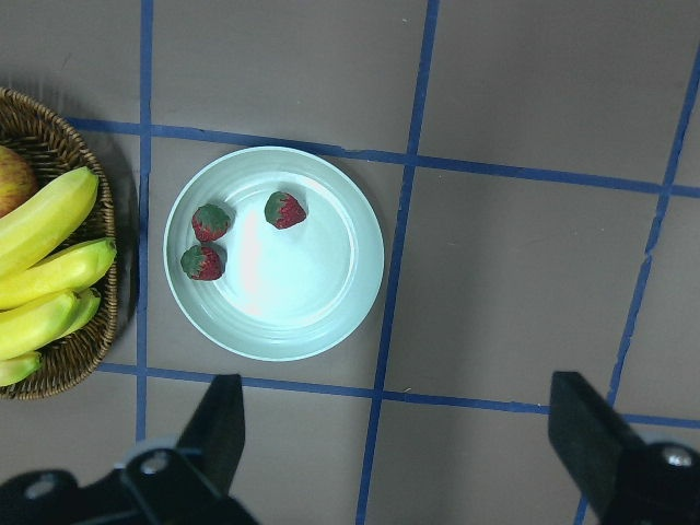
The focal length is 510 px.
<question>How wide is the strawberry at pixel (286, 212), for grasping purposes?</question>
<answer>31mm</answer>
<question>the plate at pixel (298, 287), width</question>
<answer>It's about 196mm across.</answer>
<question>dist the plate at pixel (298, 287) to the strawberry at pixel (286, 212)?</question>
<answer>I get 78mm.</answer>
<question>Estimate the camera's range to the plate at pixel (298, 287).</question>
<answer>Looks like 484mm.</answer>
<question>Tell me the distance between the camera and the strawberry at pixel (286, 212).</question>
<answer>Somewhere near 444mm.</answer>
